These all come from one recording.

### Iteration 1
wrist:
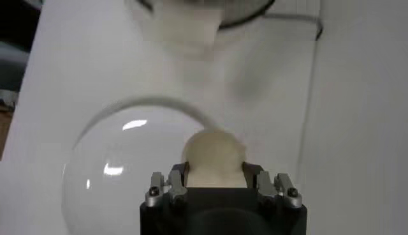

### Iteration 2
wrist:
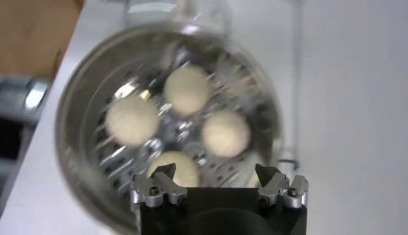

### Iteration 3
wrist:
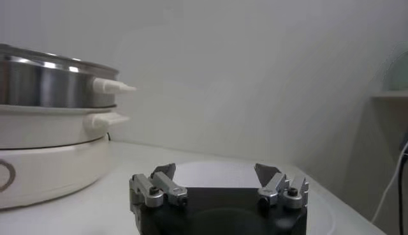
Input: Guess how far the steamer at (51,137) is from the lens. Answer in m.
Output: 0.310
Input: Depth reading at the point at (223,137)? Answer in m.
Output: 0.732
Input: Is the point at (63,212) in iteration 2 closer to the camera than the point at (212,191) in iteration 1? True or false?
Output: false
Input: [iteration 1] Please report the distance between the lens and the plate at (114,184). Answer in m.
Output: 0.407
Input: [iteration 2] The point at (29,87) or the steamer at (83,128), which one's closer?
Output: steamer at (83,128)
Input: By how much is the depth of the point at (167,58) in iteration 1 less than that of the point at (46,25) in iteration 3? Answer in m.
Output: 0.234
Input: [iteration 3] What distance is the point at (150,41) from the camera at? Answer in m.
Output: 0.685
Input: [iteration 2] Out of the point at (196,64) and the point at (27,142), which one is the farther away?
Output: point at (27,142)
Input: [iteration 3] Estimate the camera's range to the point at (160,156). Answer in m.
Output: 0.629
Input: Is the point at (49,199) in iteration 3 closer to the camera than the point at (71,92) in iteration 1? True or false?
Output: true
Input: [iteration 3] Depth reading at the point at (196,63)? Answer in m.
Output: 0.697
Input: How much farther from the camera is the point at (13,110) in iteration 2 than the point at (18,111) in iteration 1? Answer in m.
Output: 0.483
